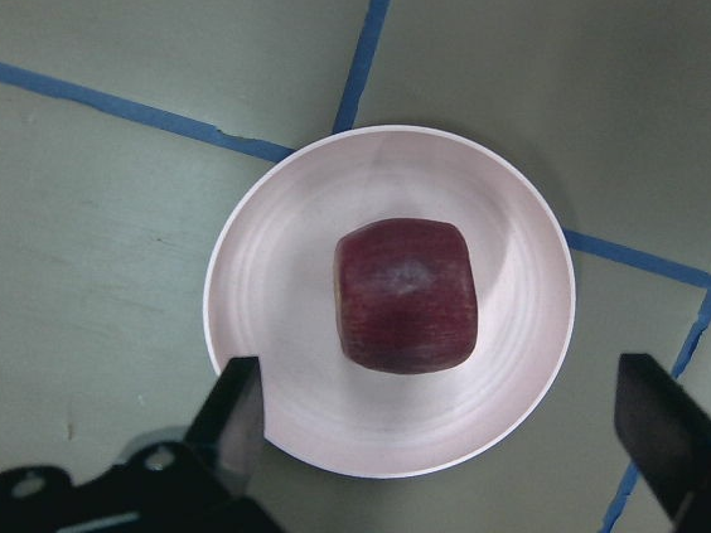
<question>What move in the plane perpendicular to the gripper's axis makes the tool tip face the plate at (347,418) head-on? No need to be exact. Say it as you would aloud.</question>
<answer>four centimetres left, eleven centimetres down</answer>
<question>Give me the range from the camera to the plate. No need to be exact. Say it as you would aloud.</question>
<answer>thirty-four centimetres</answer>
